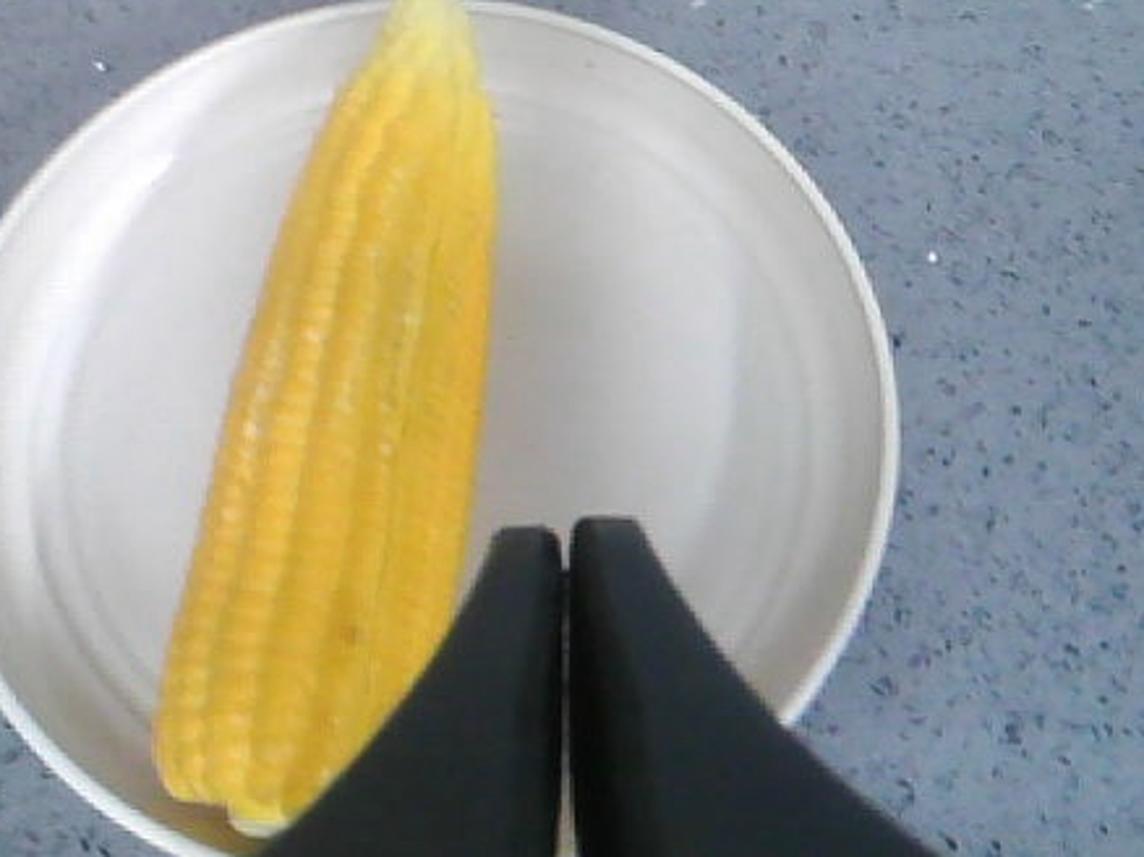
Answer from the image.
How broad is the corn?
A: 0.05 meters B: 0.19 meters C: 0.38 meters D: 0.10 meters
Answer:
A
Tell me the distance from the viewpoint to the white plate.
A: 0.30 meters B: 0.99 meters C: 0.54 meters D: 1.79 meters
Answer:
A
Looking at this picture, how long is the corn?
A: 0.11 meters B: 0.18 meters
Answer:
B
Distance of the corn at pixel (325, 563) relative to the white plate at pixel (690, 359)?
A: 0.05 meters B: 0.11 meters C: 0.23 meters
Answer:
B
